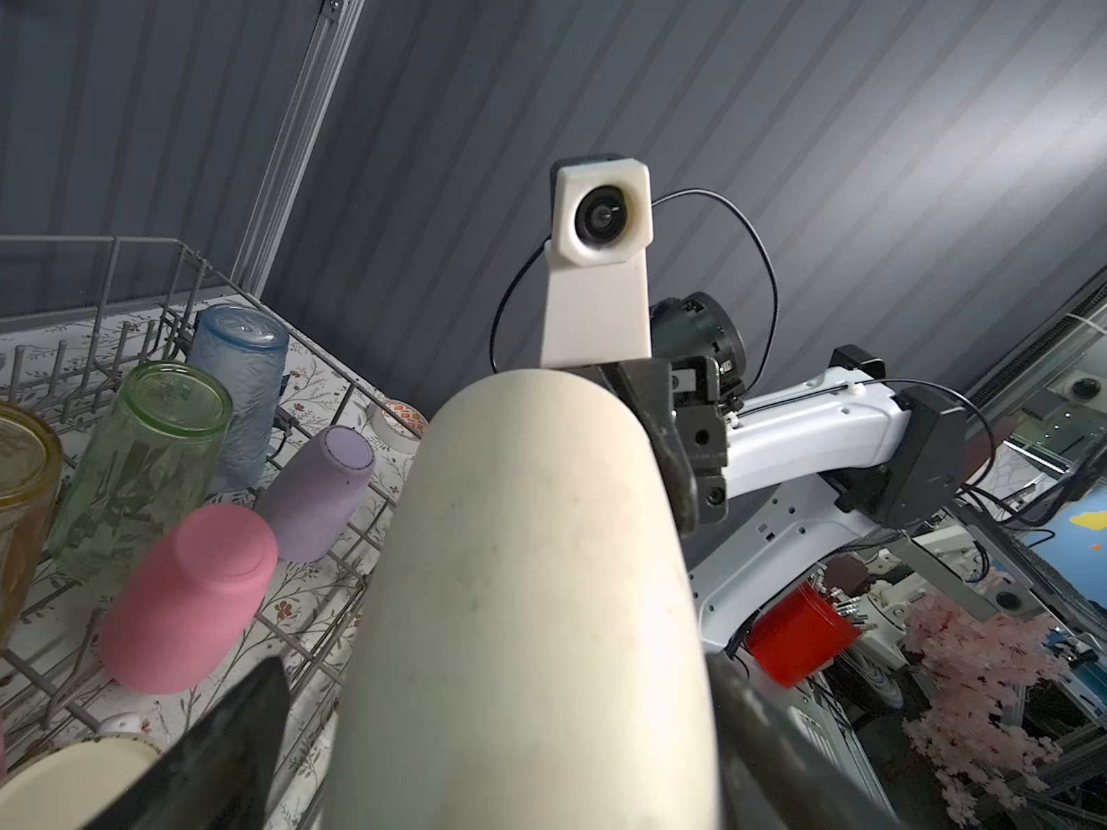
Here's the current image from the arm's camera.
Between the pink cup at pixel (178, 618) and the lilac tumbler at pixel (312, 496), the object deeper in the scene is the lilac tumbler.
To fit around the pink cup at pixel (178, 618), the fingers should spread 68 mm.
